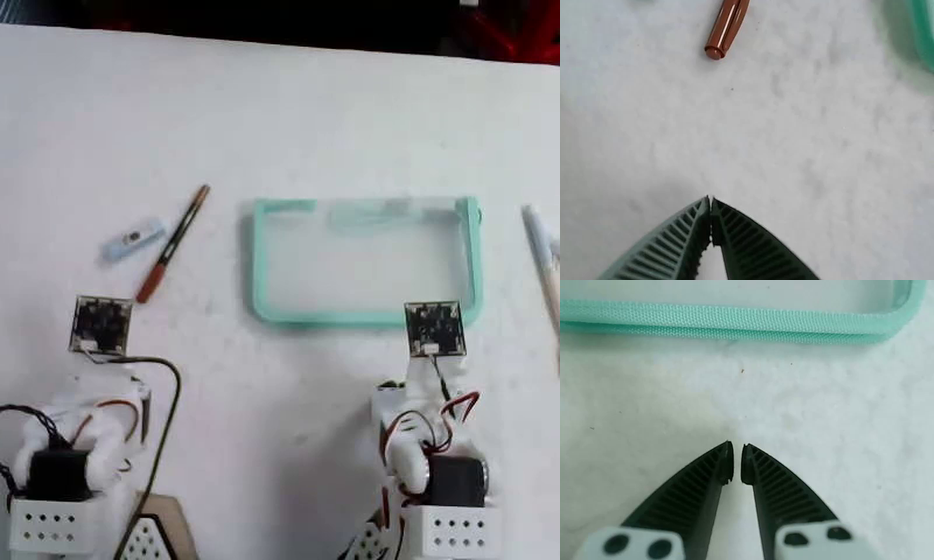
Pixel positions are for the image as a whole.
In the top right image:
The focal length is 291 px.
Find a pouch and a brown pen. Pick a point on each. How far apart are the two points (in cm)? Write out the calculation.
Pouch: at (925, 25), depth ≈ 14.8 cm
Brown pen: at (727, 25), depth ≈ 15.3 cm
Difference across the image ≈ 10.1 cm
Depth difference = 15.3 − 14.8 = 0.5 cm
Straight-line distance = √(difference across the image² + depth difference²) = √(10.1² + 0.5²) = 10.1 cm
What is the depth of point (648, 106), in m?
0.152
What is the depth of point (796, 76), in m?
0.153
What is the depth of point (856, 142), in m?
0.146
